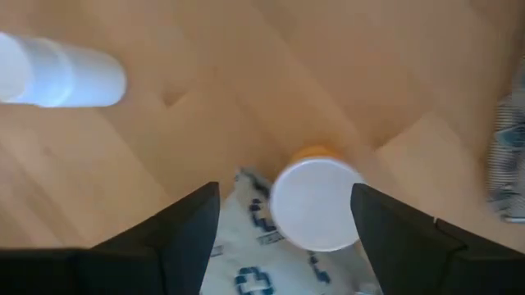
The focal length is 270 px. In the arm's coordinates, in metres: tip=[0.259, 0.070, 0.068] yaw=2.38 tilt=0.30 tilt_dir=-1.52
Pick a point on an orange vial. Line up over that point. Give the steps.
Orange vial: at (315, 203)
Spot straight below the gripper: (290, 187)
Gap right in the image: about 0.011 m
Gap up in the image: about -0.006 m
Image right, in the arm's axes = (cos(yaw), sin(yaw)) = (cos(2.38), sin(2.38)) = (-0.724, 0.690)
Image up, in the arm's axes = (-sin(yaw), cos(yaw)) = (-0.690, -0.724)
Move = gap right * image right + gap up * image up = 0.011 * (-0.724, 0.690) + (-0.006) * (-0.690, -0.724) = (-0.004, 0.012) m
New position = tip + move = (0.259, 0.070) + (-0.004, 0.012) = (0.255, 0.082) m
Distance to move = sqrt((-0.004)^2 + 0.012^2) = 0.013 m
Lined up before the move (within 0.02 m)? 0.013 < 0.02, so yes
